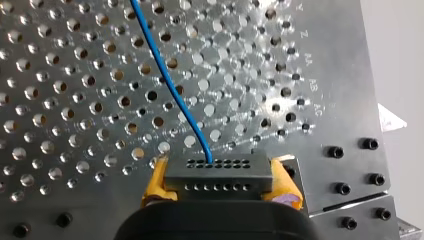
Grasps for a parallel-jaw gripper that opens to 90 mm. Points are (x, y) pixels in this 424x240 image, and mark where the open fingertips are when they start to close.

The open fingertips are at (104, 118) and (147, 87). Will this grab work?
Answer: No

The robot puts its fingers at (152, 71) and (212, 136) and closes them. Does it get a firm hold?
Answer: Yes

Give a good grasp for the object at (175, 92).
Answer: [[158, 109], [197, 87]]

